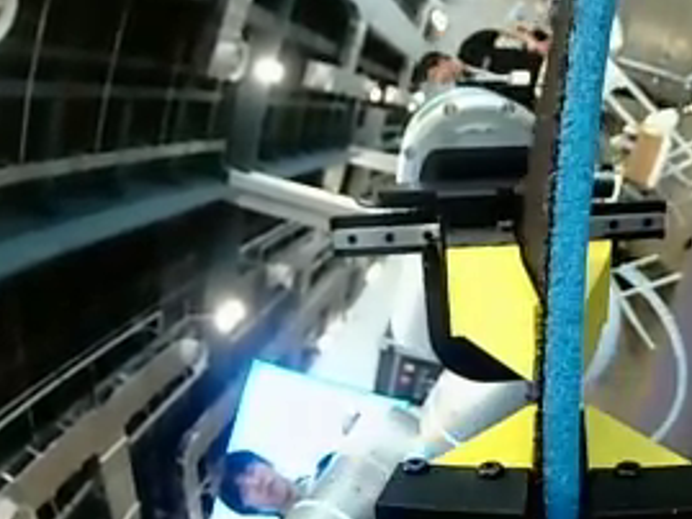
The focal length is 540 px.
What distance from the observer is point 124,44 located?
180.91 inches

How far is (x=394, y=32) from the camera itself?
7416 millimetres

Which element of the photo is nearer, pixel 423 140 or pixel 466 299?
pixel 466 299

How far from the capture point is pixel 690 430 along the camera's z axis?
625mm

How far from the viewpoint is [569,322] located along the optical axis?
7.8cm

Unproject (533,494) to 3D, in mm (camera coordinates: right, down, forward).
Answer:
(28, 40, 80)

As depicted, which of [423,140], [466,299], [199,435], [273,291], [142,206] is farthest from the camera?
[273,291]

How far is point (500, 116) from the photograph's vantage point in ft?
0.933

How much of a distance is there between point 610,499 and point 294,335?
722.2 centimetres

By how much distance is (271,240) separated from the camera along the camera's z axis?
24.380 ft

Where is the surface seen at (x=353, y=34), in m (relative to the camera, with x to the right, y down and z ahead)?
(-0.053, -3.229, 7.522)

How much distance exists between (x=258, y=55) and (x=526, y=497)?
694.6 cm

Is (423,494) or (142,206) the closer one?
(423,494)

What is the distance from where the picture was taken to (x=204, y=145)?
251.61 inches

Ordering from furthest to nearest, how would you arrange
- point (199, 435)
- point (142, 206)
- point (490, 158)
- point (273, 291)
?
point (273, 291) > point (199, 435) > point (142, 206) > point (490, 158)

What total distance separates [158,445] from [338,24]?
239.17 inches

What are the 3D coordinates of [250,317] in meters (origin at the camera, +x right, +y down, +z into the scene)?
(-1.303, 0.758, 7.160)

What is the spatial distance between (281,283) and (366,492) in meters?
6.976

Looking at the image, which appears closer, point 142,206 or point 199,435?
point 142,206

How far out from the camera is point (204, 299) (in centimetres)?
695.6

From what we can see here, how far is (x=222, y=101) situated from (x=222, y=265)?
2089mm

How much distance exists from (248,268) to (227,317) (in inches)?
28.06

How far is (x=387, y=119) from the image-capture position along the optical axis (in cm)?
778.8
